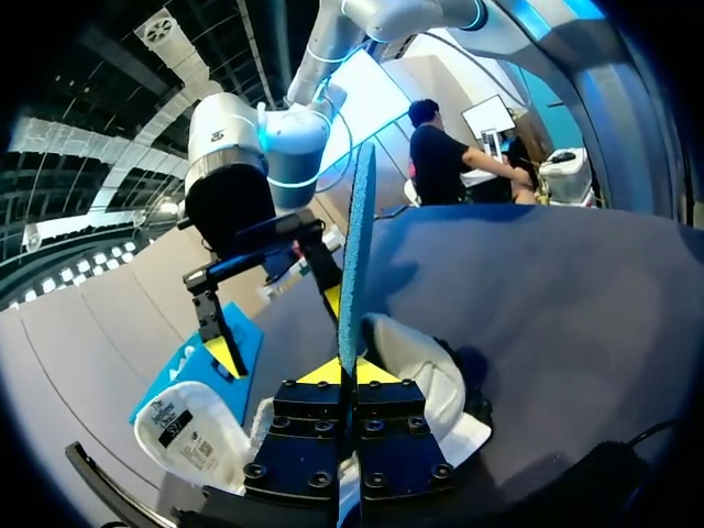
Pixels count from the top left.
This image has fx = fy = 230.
(1) Roughly how far is the spot at column 482, row 184 from the insole at column 358, row 243 in the actual scene in centimeters? Round it. Format: JSON
Solution: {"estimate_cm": 121}
(2) Give the depth of the insole at column 358, row 243 relative to the camera. (Unit: centimeters) Round it. Format: JSON
Solution: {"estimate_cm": 8}
(3) Figure out whether the spot at column 385, row 198 or the spot at column 444, row 306 is nearer the camera. Format: JSON
Solution: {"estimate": "spot at column 444, row 306"}
